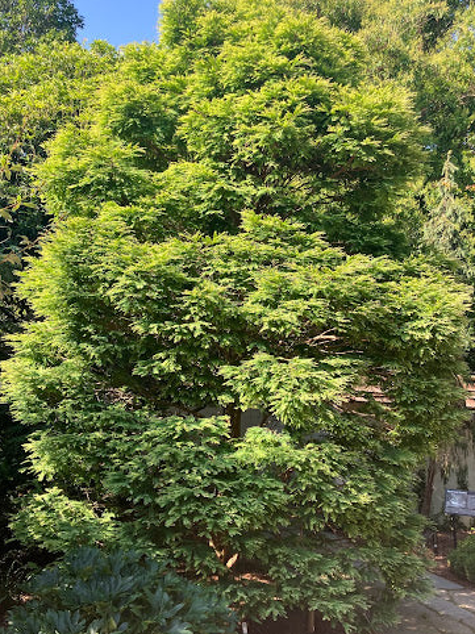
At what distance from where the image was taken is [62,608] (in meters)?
3.27

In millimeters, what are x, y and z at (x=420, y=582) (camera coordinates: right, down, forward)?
(1863, 2699, 5286)

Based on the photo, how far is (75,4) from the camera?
679 inches

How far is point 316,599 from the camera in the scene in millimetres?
4368

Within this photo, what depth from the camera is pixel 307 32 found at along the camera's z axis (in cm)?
570

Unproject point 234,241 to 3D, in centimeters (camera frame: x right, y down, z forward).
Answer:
(-2, -71, 485)

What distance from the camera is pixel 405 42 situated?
16.0 meters

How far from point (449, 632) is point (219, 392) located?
3659mm

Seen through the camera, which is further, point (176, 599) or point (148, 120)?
point (148, 120)

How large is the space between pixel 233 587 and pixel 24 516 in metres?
2.18

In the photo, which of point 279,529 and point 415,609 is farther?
point 415,609

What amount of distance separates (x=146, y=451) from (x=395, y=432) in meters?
2.39

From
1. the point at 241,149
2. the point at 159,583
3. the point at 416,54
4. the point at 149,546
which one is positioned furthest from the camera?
the point at 416,54

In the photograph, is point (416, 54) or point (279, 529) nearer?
point (279, 529)

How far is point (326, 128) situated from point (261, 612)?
474 cm

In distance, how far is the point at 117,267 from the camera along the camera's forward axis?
4.60m

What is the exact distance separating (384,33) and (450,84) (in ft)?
8.31

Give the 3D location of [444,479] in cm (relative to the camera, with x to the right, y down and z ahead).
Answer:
(390, 307, 979)

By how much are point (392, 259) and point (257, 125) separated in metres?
2.01

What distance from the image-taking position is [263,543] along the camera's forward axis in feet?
14.7

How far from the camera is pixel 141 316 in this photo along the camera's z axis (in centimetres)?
486

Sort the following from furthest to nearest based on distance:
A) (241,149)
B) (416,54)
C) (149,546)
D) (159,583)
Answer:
(416,54) → (241,149) → (149,546) → (159,583)

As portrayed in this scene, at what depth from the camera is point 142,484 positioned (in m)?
4.57
